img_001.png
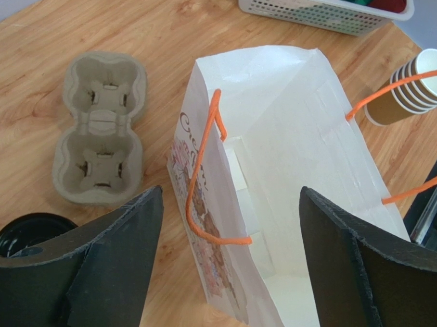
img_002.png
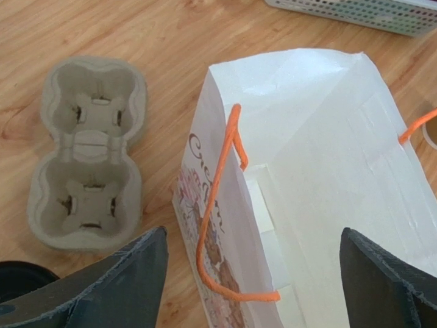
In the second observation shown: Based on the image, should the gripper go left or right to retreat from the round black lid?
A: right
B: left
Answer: A
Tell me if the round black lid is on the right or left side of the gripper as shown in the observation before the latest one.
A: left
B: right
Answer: A
